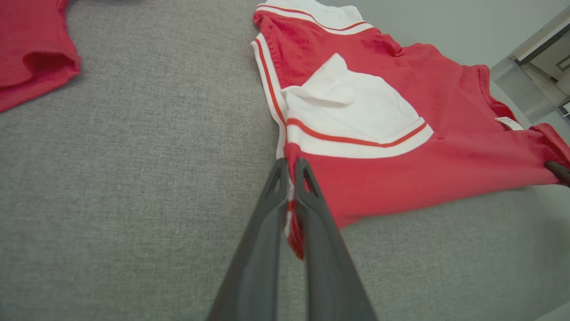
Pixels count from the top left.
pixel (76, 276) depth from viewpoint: 9.2 cm
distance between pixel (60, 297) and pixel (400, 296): 19.0 cm
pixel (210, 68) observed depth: 16.7 cm
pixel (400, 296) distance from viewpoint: 14.6 cm
